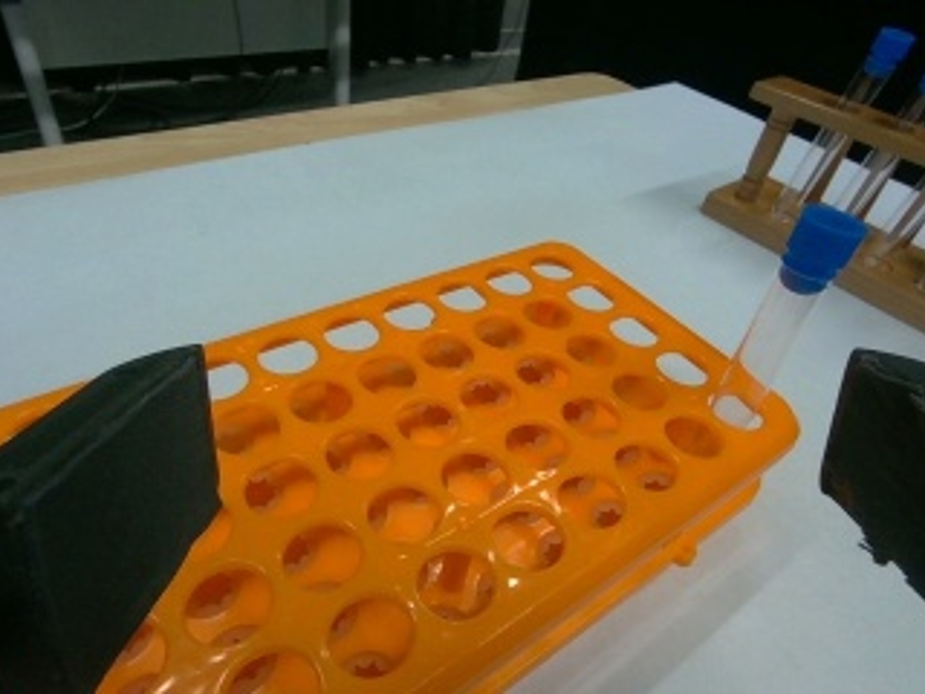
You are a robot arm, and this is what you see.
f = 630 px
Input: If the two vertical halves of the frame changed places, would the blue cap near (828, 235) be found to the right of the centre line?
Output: no
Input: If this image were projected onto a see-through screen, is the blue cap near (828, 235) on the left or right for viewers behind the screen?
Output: left
